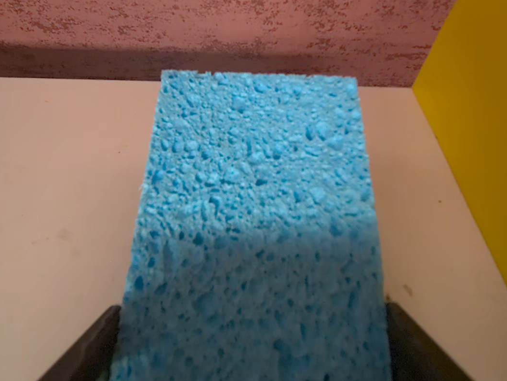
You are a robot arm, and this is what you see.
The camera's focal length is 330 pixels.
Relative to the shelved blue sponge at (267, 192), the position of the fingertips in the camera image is lower.
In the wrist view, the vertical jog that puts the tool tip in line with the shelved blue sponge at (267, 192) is 3.3 cm up.
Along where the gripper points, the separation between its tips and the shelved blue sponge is 1.8 cm.
